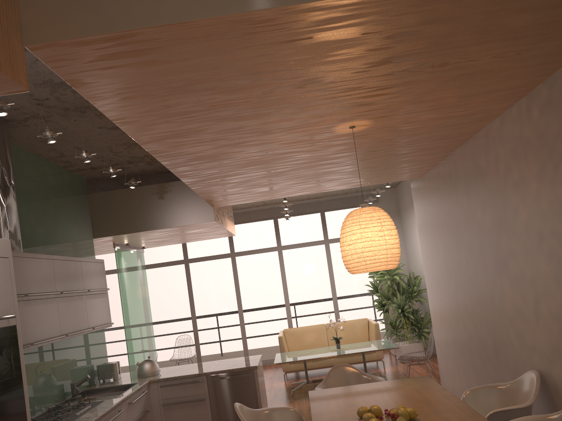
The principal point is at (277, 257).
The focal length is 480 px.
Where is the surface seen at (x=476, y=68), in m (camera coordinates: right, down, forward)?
(1.09, -1.03, 2.65)

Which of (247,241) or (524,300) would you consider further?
(247,241)

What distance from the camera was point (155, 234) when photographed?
6.51 meters

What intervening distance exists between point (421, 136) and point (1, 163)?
3.35m

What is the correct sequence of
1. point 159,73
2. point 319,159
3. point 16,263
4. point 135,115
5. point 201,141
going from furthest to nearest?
1. point 319,159
2. point 16,263
3. point 201,141
4. point 135,115
5. point 159,73

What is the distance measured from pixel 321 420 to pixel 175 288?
25.1 ft

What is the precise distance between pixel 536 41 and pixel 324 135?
1488mm

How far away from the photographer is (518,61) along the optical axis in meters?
2.63

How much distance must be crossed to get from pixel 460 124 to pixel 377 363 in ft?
19.6

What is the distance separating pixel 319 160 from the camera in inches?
169

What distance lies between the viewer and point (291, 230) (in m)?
10.4

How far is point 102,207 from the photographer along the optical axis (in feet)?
20.1

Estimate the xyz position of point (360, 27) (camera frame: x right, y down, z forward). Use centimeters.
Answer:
(35, -96, 202)

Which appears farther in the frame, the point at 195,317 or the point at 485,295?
the point at 195,317

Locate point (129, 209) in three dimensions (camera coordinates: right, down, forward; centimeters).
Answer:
(-187, -61, 610)

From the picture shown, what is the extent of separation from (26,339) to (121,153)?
2.43m

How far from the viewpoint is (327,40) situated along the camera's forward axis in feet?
6.87

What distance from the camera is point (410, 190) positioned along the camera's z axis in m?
9.20

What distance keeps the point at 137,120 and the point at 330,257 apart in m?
7.93

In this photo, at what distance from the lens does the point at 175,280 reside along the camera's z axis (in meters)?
10.5

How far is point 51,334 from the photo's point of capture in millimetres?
4008

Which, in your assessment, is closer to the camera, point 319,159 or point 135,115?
point 135,115

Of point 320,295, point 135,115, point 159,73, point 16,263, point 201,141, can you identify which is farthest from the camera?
point 320,295
